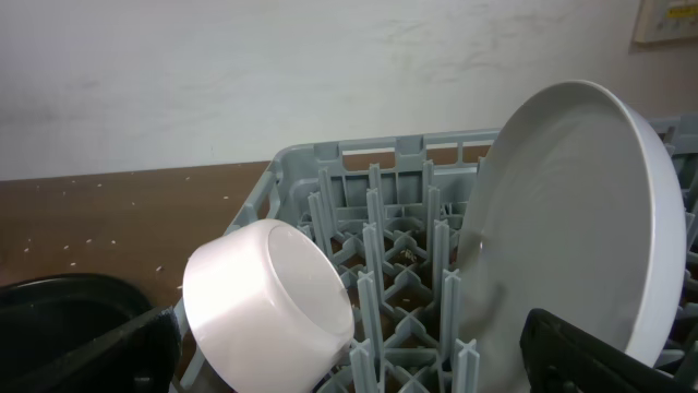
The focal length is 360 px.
Input: How far does the camera sit from pixel x=112, y=206?
Output: 58.4 centimetres
Input: Estimate the distance from the camera to pixel x=209, y=202.
Output: 55.0 centimetres
Input: I'd like to know the distance between pixel x=209, y=202 and pixel x=423, y=378.
Output: 42.2 centimetres
Input: Pixel x=416, y=124 — depth?
Output: 60.5 centimetres
Input: Measure pixel x=453, y=118 to pixel x=208, y=235, straight line.
Output: 42.3 centimetres
Input: Determine whether pixel x=453, y=118 is positioned at a distance of less than 30 centimetres from the camera.
Output: nope
Input: Tell me the distance from the camera to pixel x=208, y=235.
Output: 46.8 centimetres
Input: Compare the depth of pixel x=423, y=378 and pixel x=25, y=131. Which is farther?
Output: pixel x=25, y=131
